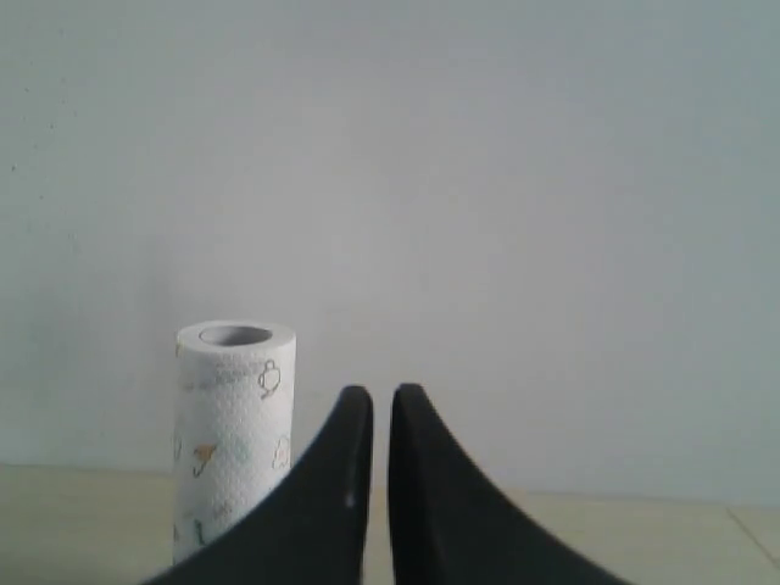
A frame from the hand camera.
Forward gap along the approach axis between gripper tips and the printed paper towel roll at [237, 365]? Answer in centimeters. 24.7 centimeters
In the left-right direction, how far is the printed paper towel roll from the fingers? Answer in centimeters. Left: 9.6 centimeters
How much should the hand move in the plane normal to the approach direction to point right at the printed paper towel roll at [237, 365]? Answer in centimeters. Left: 9.6 centimeters, down: 12.6 centimeters
